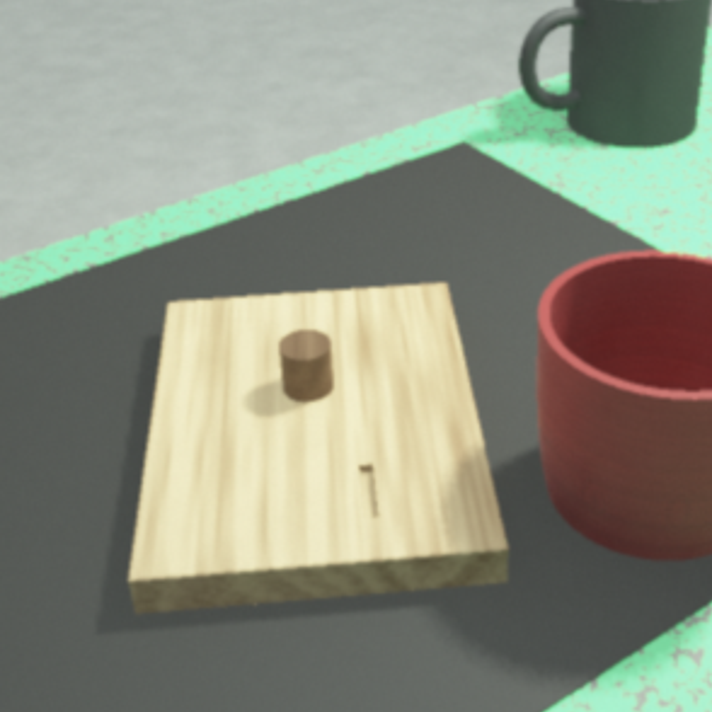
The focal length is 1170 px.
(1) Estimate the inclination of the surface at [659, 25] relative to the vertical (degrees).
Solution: 0
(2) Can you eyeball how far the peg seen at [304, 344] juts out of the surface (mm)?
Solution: 20
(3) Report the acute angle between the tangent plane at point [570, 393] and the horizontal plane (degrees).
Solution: 89
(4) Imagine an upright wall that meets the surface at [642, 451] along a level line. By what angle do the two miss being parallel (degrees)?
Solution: 1
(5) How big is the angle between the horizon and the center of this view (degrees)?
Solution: 36
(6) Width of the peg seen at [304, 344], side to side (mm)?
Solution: 20
